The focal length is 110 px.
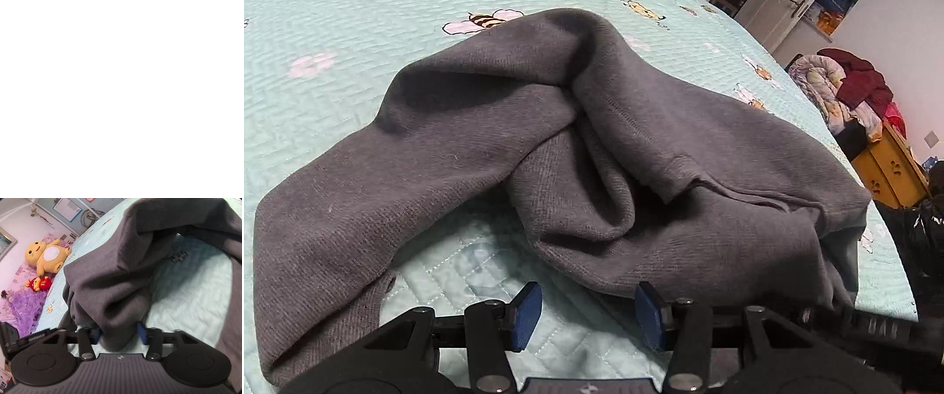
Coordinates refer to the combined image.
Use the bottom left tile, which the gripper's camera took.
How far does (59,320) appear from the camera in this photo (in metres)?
0.44

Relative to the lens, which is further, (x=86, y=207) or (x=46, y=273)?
(x=86, y=207)

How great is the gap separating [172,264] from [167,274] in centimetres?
2.3

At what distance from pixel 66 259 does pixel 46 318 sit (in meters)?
0.81

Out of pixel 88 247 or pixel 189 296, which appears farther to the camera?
pixel 88 247

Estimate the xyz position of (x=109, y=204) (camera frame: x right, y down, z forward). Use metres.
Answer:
(-0.233, -1.838, 1.680)

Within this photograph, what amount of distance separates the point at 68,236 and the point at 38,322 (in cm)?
187.9

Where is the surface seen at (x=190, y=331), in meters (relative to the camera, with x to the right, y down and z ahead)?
(0.088, 0.044, 0.120)

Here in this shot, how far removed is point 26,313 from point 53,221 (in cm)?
212.6

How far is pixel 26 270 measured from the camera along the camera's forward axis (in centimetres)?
101.5

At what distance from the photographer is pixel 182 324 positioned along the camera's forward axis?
13.3 cm

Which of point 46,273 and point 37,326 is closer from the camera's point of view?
point 37,326

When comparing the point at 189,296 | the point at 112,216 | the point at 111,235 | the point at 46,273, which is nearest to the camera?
the point at 189,296

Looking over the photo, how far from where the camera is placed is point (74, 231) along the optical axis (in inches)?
83.22

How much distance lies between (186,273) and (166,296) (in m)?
0.05

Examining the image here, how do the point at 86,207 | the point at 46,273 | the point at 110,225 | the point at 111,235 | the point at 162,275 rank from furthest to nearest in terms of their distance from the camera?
the point at 86,207 → the point at 46,273 → the point at 110,225 → the point at 111,235 → the point at 162,275

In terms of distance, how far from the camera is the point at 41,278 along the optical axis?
103.6cm

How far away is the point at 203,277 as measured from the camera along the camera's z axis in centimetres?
13.8

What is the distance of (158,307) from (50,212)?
2.90 meters

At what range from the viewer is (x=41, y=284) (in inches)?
38.78

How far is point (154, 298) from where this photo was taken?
182 millimetres

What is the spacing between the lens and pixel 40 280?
101.1cm

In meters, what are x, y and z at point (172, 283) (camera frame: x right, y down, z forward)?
(0.084, -0.022, 0.172)
